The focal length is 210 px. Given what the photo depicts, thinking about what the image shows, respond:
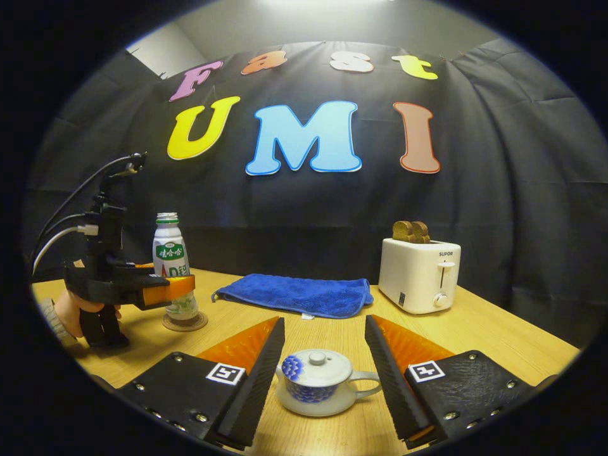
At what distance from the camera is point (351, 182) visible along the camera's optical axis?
0.58m

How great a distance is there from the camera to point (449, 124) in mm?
521

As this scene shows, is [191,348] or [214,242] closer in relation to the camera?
[191,348]

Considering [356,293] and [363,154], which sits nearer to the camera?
[356,293]

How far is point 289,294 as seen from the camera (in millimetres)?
438

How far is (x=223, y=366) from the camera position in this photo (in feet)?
0.21

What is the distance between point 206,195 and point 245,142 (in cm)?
24.5

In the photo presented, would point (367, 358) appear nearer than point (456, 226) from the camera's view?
Yes

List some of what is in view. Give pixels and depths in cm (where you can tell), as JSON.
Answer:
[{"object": "wooden table", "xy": [481, 335]}, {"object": "white toaster", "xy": [418, 276], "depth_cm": 33.4}, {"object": "folded blue towel", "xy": [298, 295], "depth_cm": 43.3}, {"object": "small white teapot", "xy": [317, 395]}, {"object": "lid", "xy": [317, 364], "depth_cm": 12.9}]

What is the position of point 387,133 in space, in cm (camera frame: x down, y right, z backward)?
(-35.9, 27.0, -55.7)

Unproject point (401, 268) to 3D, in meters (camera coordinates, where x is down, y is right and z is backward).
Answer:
(0.099, 0.213, -0.395)

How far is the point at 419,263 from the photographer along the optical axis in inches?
13.25

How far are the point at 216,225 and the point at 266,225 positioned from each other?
185 millimetres

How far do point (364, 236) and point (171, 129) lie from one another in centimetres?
91.3

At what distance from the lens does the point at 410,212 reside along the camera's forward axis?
564 millimetres

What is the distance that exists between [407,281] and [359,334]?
0.522 feet

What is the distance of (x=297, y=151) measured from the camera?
1.941 ft

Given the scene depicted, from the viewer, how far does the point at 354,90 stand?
1.864ft
